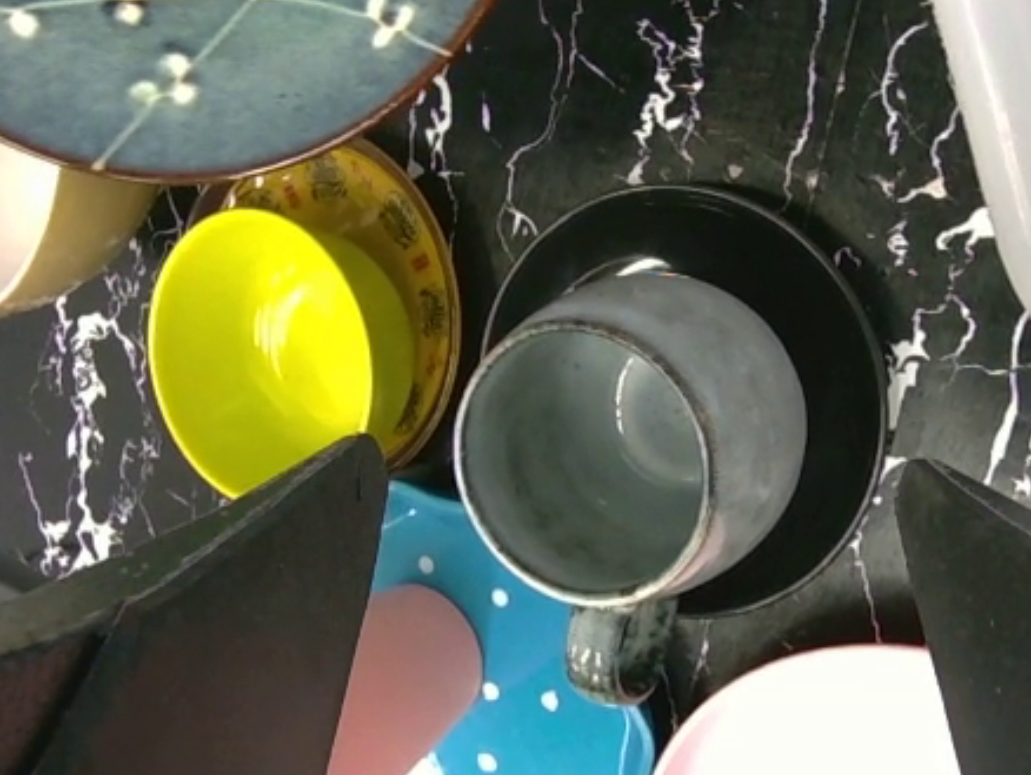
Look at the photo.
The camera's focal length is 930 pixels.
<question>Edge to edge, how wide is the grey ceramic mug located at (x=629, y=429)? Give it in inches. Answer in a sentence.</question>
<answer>The physical width of the grey ceramic mug located at (x=629, y=429) comes out to 3.6 inches.</answer>
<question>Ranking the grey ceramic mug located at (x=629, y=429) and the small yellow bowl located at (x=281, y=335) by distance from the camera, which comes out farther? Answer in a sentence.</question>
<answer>Measured from the camera, the farther of the grey ceramic mug located at (x=629, y=429) and the small yellow bowl located at (x=281, y=335) is the small yellow bowl.</answer>
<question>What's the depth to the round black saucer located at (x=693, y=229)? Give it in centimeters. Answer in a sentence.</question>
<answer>The round black saucer located at (x=693, y=229) sits 30.3 centimeters from the camera.</answer>
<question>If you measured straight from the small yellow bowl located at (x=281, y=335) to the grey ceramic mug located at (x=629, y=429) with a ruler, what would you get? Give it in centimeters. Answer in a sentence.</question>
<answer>Taking depth into account, the small yellow bowl located at (x=281, y=335) and the grey ceramic mug located at (x=629, y=429) are 16.0 centimeters apart.</answer>
